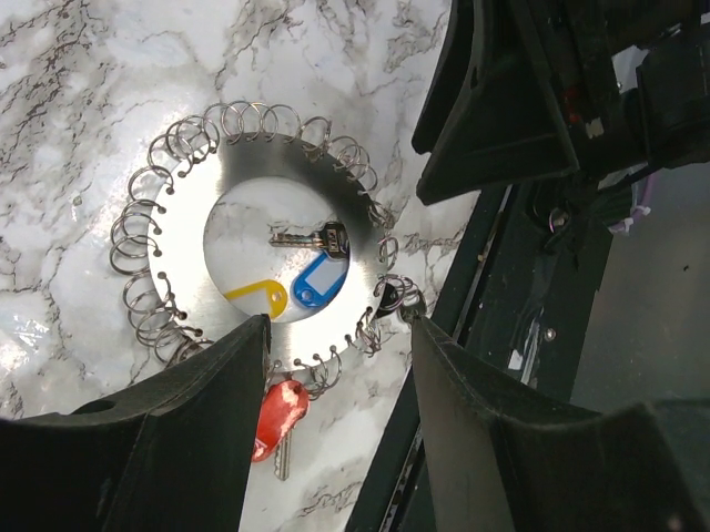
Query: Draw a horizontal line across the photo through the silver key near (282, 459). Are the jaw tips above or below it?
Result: Above.
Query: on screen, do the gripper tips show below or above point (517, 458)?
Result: Above.
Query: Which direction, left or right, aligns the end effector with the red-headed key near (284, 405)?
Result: Left.
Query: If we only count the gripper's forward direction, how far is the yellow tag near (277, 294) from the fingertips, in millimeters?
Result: 70 mm.
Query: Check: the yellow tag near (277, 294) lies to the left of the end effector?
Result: Yep.
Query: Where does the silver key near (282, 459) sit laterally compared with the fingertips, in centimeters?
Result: Left by 4 cm.
